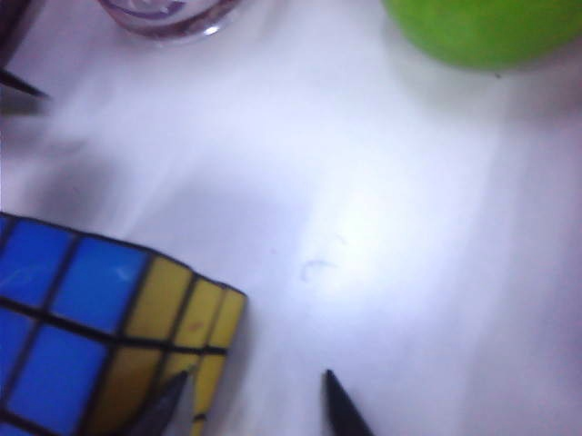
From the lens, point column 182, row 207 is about 15.6 centimetres away.
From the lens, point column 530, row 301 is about 12.0 centimetres away.
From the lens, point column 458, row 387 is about 11.7 centimetres away.
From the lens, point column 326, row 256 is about 13.7 centimetres away.
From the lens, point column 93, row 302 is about 8.6 centimetres away.
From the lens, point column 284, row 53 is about 16.9 centimetres away.
